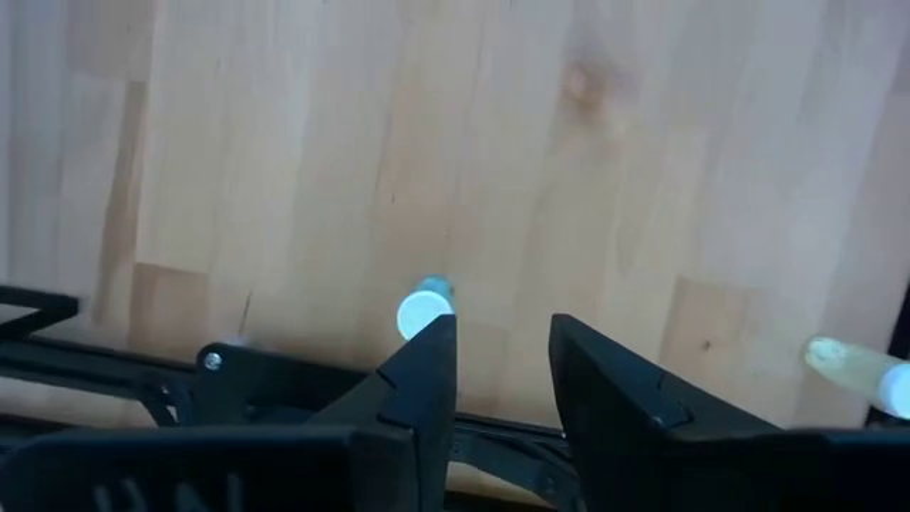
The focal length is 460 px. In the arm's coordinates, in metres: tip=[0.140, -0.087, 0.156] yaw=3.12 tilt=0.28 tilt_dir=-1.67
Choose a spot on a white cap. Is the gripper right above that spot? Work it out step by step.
White cap: at (424, 305)
Spot straight below the gripper: (470, 271)
Gap right in the picture ≈ -0.025 m
Gap up in the picture ≈ -0.011 m
Picture right, in the arm's axes = (cos(yaw), sin(yaw)) = (cos(3.12), sin(3.12)) = (-1.000, 0.022)
Picture up, in the arm's axes = (-sin(yaw), cos(yaw)) = (-0.022, -1.000)
Move = gap right * picture right + gap up * picture up = -0.025 * (-1.000, 0.022) + (-0.011) * (-0.022, -1.000) = (0.025, 0.010) m
Target = tip + move = (0.140, -0.087) + (0.025, 0.010) = (0.165, -0.077) m
Distance to move = sqrt(0.025^2 + 0.010^2) = 0.027 m
Lined up (within 0.02 m)? 0.027 >= 0.02, so no
